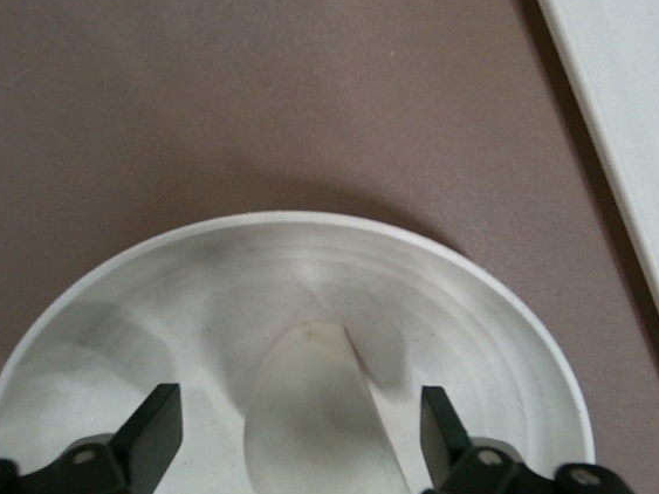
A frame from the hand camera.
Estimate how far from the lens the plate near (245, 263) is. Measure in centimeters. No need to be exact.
15 cm.
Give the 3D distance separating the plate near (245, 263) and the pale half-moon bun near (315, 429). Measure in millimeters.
55 mm.
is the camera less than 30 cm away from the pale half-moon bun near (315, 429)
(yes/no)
Yes.
